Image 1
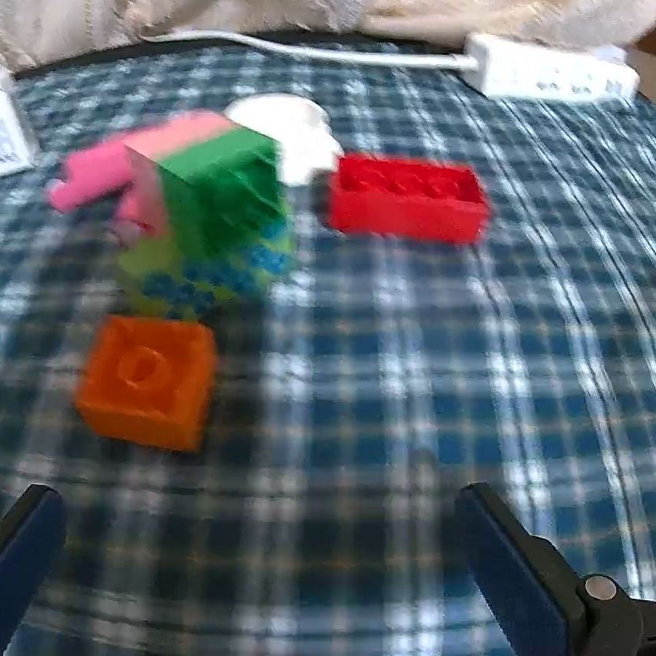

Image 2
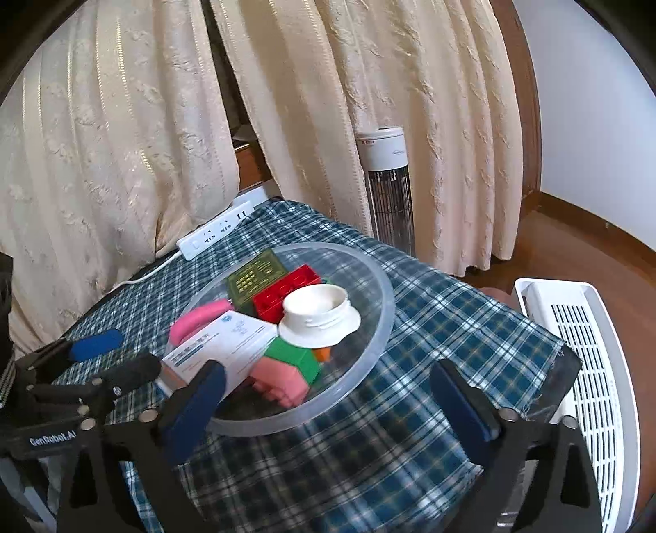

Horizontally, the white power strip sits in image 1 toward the right.
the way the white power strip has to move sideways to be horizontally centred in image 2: right.
